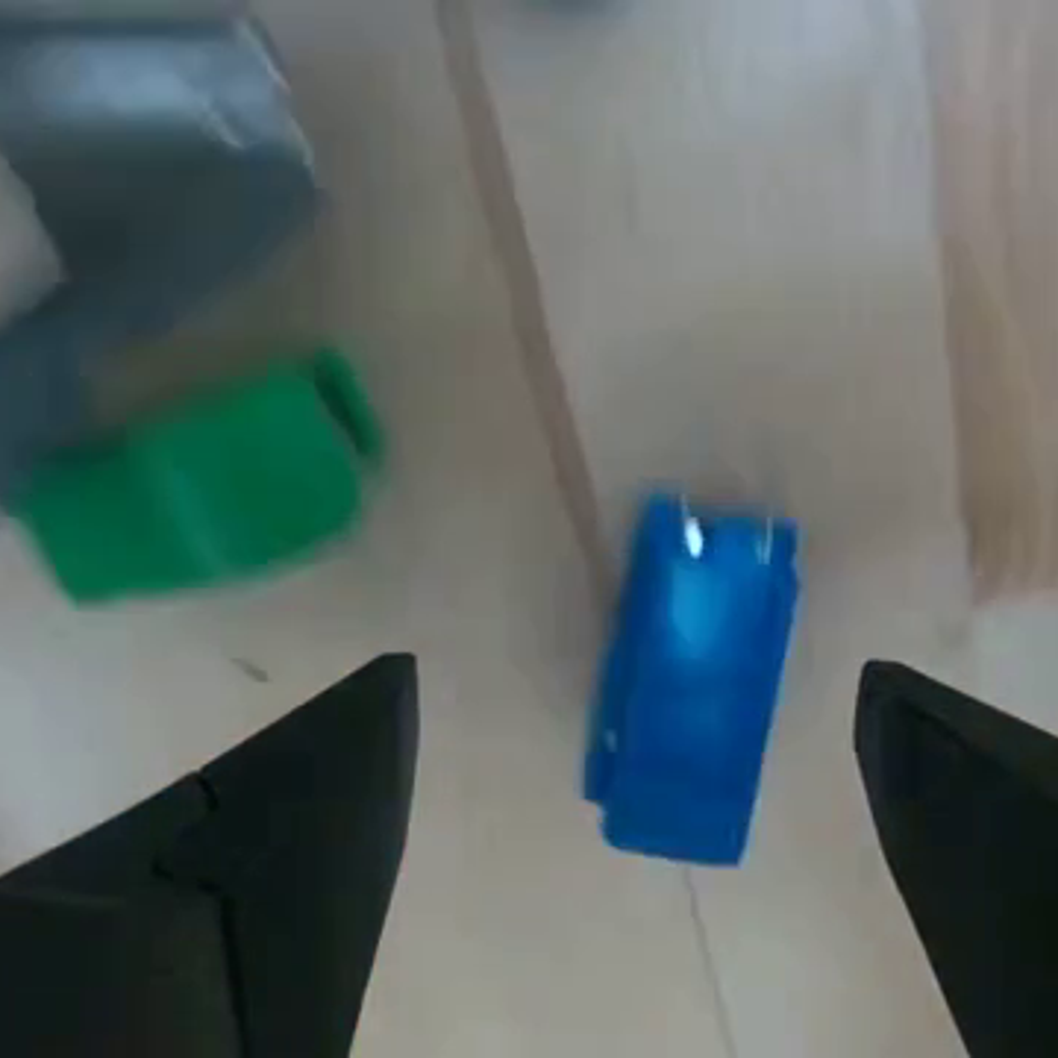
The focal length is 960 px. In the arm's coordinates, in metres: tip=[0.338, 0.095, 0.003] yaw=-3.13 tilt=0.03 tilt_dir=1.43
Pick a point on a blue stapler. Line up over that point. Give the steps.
Blue stapler: at (709, 592)
Where the gripper would land: (645, 695)
Offset right in the picture ≈ 0.006 m
Offset up in the picture ≈ 0.013 m
Picture right, in the arm's axes = (cos(yaw), sin(yaw)) = (cos(-3.13), sin(-3.13)) = (-1.000, -0.012)
Picture up, in the arm's axes = (-sin(yaw), cos(yaw)) = (0.012, -1.000)
Move = offset right · picture right + offset up · picture up = 0.006 · (-1.000, -0.012) + 0.013 · (0.012, -1.000) = (-0.006, -0.013) m
Goal = tip + move = (0.338, 0.095) + (-0.006, -0.013) = (0.332, 0.082) m
Distance to move = √((-0.006)² + (-0.013)²) = 0.014 m
Lined up before the move (within 0.02 m)? 0.014 < 0.02, so yes
